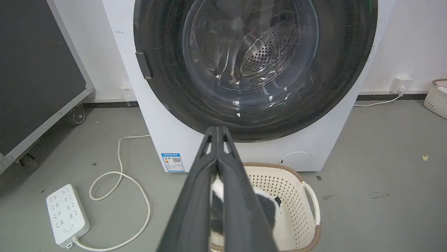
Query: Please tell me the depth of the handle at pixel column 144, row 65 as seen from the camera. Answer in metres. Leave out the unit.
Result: 0.367
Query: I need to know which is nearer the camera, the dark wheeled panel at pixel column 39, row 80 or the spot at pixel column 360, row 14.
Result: spot at pixel column 360, row 14
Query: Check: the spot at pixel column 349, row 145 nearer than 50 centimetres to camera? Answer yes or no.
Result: no
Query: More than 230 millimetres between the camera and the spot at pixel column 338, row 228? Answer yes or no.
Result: yes
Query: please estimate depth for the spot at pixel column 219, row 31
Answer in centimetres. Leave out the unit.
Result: 39.5
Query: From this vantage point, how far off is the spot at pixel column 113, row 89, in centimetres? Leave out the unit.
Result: 108.6
